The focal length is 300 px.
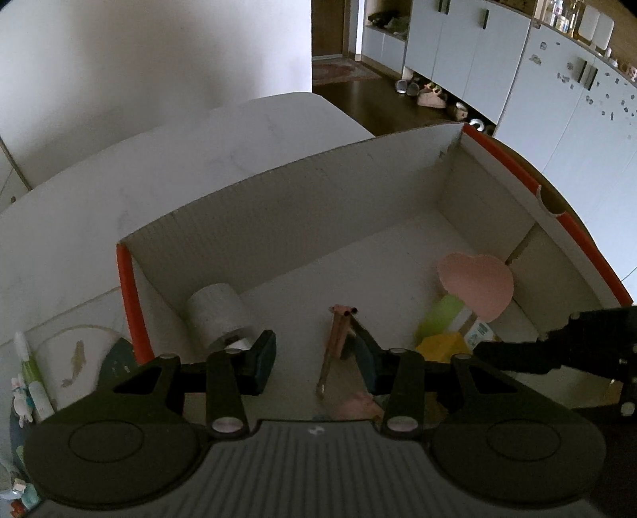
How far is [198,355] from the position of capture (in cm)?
19.8

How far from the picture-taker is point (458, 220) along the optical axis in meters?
0.262

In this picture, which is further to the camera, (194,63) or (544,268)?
(194,63)

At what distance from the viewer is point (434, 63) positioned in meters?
1.583

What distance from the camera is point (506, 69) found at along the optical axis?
44.66 inches

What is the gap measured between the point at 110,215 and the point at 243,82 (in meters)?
0.887

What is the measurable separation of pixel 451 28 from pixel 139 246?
2101 millimetres

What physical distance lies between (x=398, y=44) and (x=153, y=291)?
8.164 ft

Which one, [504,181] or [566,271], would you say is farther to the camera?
[504,181]

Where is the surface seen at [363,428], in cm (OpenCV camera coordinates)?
(1.0, 3.6, 5.9)

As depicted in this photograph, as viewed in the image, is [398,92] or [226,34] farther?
[398,92]

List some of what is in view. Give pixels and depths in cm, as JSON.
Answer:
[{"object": "box", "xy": [319, 187], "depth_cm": 19.0}, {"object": "pale cylinder", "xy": [217, 315], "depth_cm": 18.3}, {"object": "pink clip", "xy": [339, 339], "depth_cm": 18.1}]

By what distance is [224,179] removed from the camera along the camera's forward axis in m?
0.311

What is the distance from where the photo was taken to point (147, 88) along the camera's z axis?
29.79 inches

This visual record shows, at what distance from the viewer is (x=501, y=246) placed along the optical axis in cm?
22.2

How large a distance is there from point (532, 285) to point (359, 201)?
0.534 ft

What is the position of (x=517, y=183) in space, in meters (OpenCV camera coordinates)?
(0.150, -0.062, 0.179)

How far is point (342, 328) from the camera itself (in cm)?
17.7
